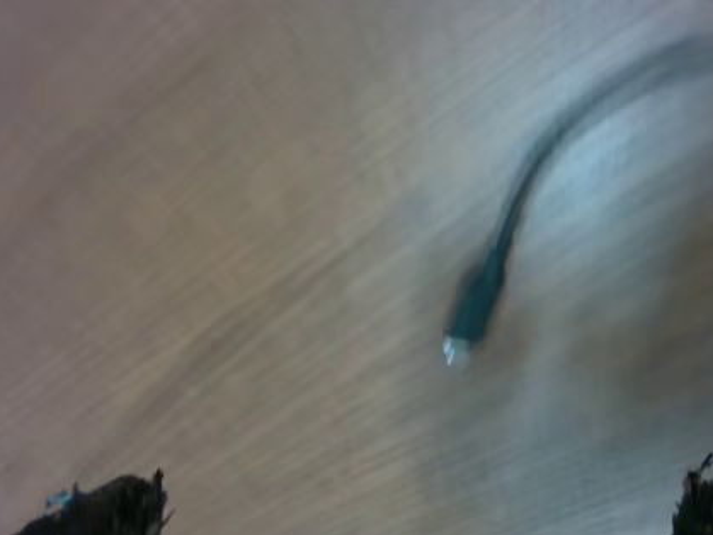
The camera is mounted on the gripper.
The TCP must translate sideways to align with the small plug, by 0.019 m right.
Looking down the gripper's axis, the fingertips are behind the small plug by 0.092 m.
